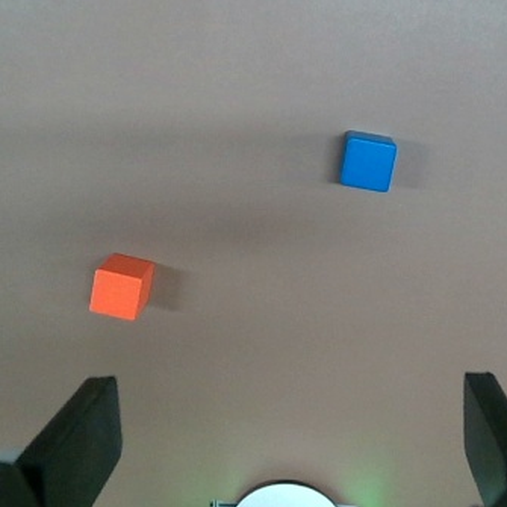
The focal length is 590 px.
Once the picture is given a quarter turn to the right, is the blue block near (368, 153) positioned higher or lower than the orange block near (123, 280)?
A. lower
B. higher
=> A
Does the orange block near (123, 280) lie within pixel columns width / 2 to width?
A. yes
B. no
=> B
